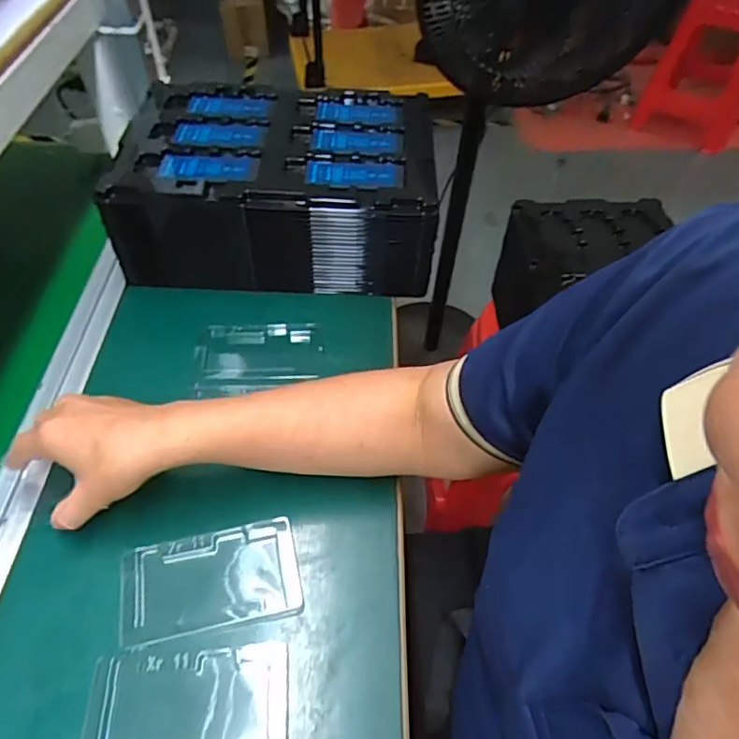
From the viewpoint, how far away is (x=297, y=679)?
15.25 inches

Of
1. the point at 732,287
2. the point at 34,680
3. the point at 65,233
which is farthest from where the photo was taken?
the point at 65,233

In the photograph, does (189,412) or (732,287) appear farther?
(189,412)

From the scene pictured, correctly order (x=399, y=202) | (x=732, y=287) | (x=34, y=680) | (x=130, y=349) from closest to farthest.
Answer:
(x=732, y=287) < (x=34, y=680) < (x=399, y=202) < (x=130, y=349)

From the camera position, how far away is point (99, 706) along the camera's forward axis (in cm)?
36.4

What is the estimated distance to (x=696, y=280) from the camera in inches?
9.33

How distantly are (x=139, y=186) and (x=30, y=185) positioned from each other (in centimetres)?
41.8

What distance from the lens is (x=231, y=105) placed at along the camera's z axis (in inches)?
25.12

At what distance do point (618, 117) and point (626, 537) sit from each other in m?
2.552

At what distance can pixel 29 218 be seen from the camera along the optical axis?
88.2 centimetres

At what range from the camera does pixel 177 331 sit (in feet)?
2.012

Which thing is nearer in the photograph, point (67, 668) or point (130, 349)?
point (67, 668)

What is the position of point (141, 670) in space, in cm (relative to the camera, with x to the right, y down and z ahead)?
(-15.3, 20.3, 37.8)

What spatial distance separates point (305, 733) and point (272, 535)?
0.137m

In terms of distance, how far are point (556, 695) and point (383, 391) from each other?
0.783 feet

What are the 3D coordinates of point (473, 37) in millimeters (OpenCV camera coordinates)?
(141, -448, 757)

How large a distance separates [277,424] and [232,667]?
0.170 meters

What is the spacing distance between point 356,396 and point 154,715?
0.831 ft

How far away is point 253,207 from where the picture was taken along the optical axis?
0.545 metres

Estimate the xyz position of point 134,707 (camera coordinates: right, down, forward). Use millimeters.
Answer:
(-153, 221, 366)

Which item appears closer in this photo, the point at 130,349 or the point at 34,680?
the point at 34,680

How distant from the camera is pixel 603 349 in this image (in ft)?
0.876

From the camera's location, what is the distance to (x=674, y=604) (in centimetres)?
20.2
